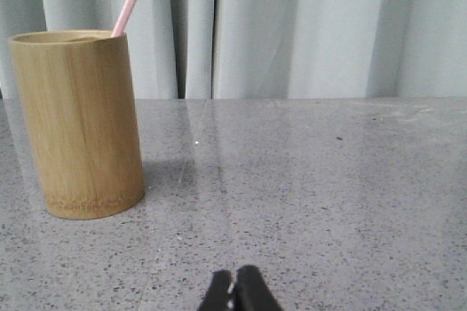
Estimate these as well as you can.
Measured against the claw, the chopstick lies left.
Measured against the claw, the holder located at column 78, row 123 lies left.
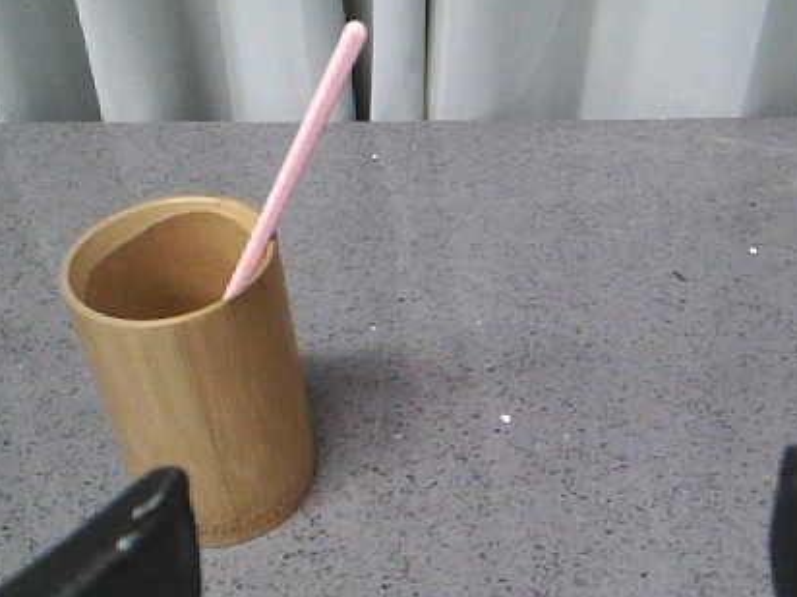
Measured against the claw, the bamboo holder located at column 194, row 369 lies left.
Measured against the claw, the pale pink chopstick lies left.
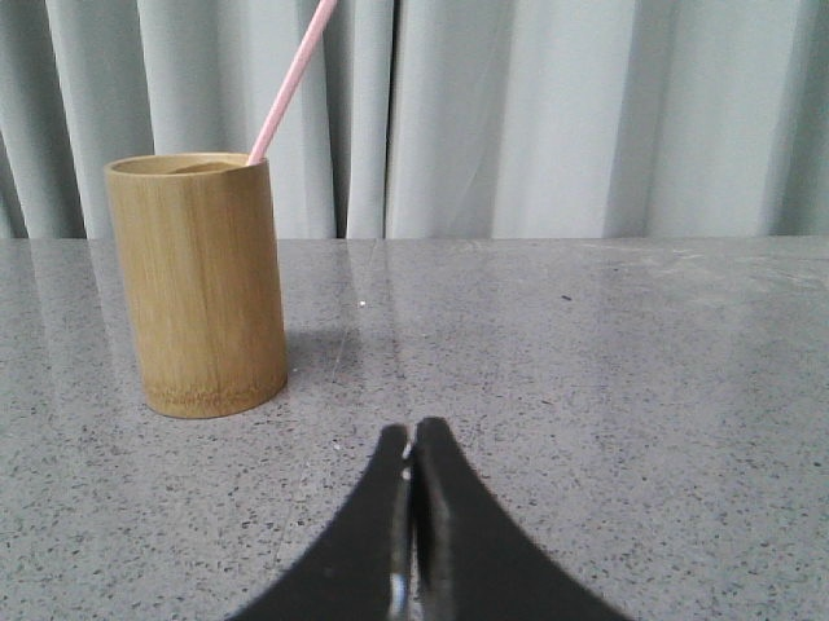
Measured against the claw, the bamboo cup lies left.
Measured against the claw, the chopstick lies left.
